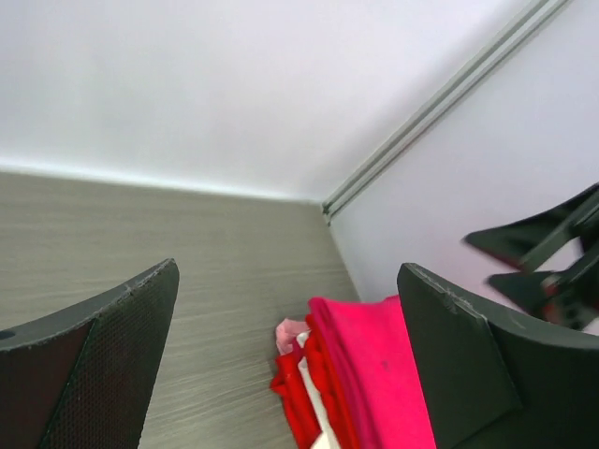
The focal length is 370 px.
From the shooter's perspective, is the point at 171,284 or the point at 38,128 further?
the point at 38,128

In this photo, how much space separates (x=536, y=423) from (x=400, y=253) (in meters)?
0.61

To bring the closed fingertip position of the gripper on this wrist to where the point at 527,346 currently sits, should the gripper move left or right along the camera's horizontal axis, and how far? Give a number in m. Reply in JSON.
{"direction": "right", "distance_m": 0.048}

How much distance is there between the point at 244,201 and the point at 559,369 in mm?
576

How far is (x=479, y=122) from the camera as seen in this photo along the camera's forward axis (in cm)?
56.2

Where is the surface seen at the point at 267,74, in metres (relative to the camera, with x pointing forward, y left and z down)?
(0.448, 0.041, -0.186)

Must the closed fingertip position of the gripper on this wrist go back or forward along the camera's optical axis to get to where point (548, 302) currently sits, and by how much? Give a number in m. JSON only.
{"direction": "forward", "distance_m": 0.158}

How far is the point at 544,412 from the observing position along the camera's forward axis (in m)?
0.07

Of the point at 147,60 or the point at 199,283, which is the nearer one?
the point at 147,60

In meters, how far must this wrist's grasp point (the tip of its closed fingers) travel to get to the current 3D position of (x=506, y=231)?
0.28

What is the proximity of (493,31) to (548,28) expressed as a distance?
67 millimetres

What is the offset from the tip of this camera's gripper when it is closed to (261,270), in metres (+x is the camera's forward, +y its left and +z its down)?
(0.403, 0.055, 0.048)

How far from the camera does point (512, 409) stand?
0.08 metres

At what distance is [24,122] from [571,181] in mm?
654

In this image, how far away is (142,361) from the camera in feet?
0.37

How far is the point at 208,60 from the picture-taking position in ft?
1.32

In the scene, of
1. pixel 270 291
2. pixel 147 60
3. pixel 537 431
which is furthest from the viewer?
pixel 270 291

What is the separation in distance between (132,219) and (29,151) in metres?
0.13

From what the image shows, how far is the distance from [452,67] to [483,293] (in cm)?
34.7

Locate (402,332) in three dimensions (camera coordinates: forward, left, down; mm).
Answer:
(490, -137, 142)

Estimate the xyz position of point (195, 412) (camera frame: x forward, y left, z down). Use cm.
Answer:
(38.4, 11.1, 19.7)

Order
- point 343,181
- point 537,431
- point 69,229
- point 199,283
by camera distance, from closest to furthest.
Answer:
point 537,431 → point 69,229 → point 199,283 → point 343,181

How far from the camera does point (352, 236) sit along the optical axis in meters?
0.75

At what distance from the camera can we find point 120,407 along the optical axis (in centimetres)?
10.0

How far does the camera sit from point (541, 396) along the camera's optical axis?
67mm

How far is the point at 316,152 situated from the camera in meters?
0.62
